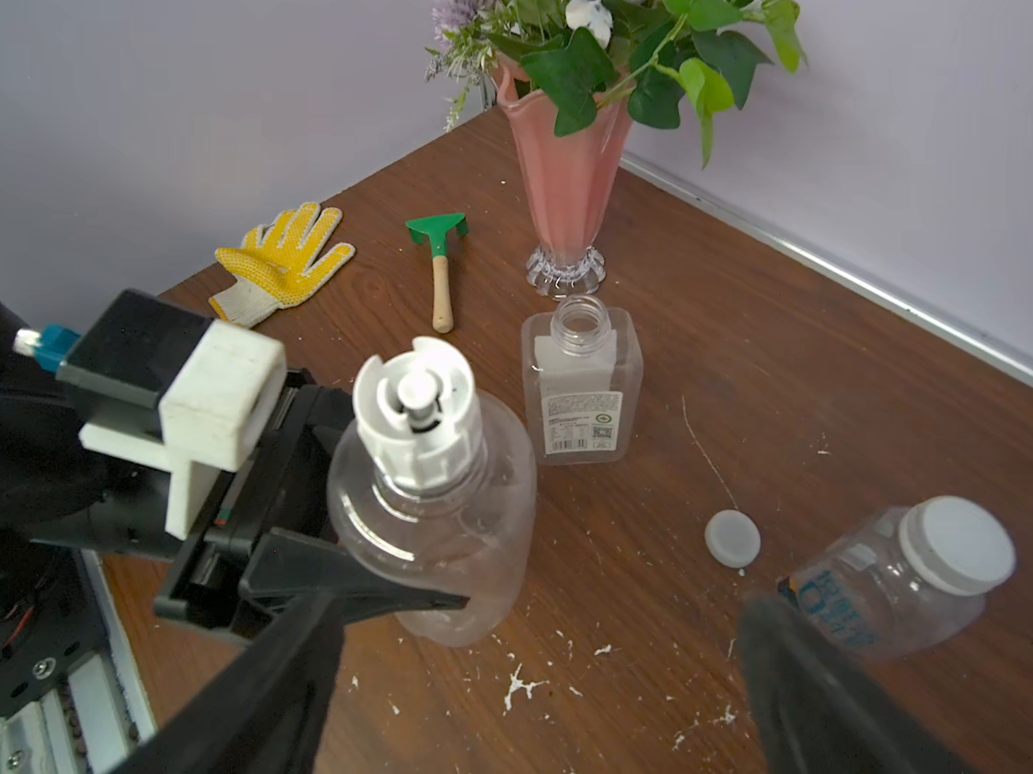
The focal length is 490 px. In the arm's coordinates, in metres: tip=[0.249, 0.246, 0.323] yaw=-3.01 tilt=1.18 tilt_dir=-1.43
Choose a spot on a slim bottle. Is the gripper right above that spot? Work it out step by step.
Slim bottle: at (432, 471)
Where the gripper would land: (535, 746)
Offset right in the image ≈ -0.025 m
Offset up in the image ≈ 0.040 m
Image right, in the arm's axes = (cos(yaw), sin(yaw)) = (cos(-3.01), sin(-3.01)) = (-0.991, -0.131)
Image up, in the arm's axes = (-sin(yaw), cos(yaw)) = (0.131, -0.991)
Move = offset right × image right + offset up × image up = -0.025 × (-0.991, -0.131) + 0.040 × (0.131, -0.991) = (0.030, -0.036) m
Goal = tip + move = (0.249, 0.246) + (0.030, -0.036) = (0.279, 0.210) m
Length of the move = √(0.030² + (-0.036)²) = 0.047 m
Lined up (within 0.02 m)? 0.047 ≥ 0.02, so no
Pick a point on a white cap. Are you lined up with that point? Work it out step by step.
White cap: at (955, 544)
Where the gripper would land: (535, 746)
Offset right in the image ≈ 0.209 m
Offset up in the image ≈ 0.066 m
Image right, in the arm's axes = (cos(yaw), sin(yaw)) = (cos(-3.01), sin(-3.01)) = (-0.991, -0.131)
Image up, in the arm's axes = (-sin(yaw), cos(yaw)) = (0.131, -0.991)
Move = offset right × image right + offset up × image up = 0.209 × (-0.991, -0.131) + 0.066 × (0.131, -0.991) = (-0.198, -0.093) m
Goal = tip + move = (0.249, 0.246) + (-0.198, -0.093) = (0.051, 0.153) m
Length of the move = √((-0.198)² + (-0.093)²) = 0.219 m
Lined up (within 0.02 m)? 0.219 ≥ 0.02, so no
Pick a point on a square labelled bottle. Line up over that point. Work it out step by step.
Square labelled bottle: at (582, 359)
Where the gripper would land: (535, 746)
Offset right in the image ≈ 0.038 m
Offset up in the image ≈ 0.192 m
Image right, in the arm's axes = (cos(yaw), sin(yaw)) = (cos(-3.01), sin(-3.01)) = (-0.991, -0.131)
Image up, in the arm's axes = (-sin(yaw), cos(yaw)) = (0.131, -0.991)
Move = offset right × image right + offset up × image up = 0.038 × (-0.991, -0.131) + 0.192 × (0.131, -0.991) = (-0.013, -0.195) m
Goal = tip + move = (0.249, 0.246) + (-0.013, -0.195) = (0.236, 0.051) m
Length of the move = √((-0.013)² + (-0.195)²) = 0.195 m
Lined up to begin with (within 0.02 m)? 0.195 ≥ 0.02, so no
